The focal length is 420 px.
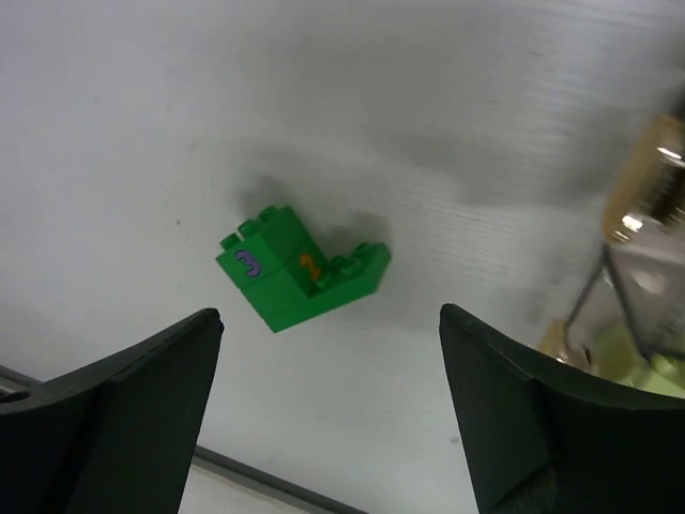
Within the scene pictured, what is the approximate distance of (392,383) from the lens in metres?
0.249

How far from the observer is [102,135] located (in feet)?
0.723

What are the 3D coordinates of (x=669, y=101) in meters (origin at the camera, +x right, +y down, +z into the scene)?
(0.110, -0.054, 0.142)

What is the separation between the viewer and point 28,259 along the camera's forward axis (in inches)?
11.59

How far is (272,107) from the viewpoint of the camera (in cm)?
18.6

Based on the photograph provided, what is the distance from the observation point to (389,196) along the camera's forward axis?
190 millimetres

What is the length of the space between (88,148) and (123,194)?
29 mm

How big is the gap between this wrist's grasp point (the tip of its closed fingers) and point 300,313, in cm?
5.2

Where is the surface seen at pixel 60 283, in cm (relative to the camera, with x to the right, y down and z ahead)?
(-20.1, 1.6, 29.7)

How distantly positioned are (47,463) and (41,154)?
0.239 meters

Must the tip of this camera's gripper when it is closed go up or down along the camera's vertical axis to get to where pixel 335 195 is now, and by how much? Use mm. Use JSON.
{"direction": "up", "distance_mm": 49}

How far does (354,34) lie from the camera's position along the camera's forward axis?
161 mm

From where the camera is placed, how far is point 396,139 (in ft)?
0.580

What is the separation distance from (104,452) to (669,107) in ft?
0.623

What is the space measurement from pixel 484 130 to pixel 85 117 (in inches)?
7.82

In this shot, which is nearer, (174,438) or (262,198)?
(174,438)

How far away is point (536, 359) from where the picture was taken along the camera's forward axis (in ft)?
0.303

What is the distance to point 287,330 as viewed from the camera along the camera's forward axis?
25.2 cm

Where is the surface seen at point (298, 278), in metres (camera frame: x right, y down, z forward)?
(-0.021, 0.009, 0.192)

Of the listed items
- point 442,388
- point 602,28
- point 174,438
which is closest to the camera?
point 174,438

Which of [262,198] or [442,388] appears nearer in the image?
[262,198]

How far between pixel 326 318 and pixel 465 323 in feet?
0.418

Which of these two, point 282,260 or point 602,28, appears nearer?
point 602,28

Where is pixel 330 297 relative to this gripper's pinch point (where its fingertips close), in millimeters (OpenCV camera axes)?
(-1, -3, 39)

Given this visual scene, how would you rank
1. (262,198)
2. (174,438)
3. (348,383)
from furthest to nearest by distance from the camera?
1. (348,383)
2. (262,198)
3. (174,438)

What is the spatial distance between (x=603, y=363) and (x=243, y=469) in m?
0.292

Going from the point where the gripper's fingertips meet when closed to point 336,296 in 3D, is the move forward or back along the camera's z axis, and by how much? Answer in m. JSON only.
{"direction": "forward", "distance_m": 0.038}
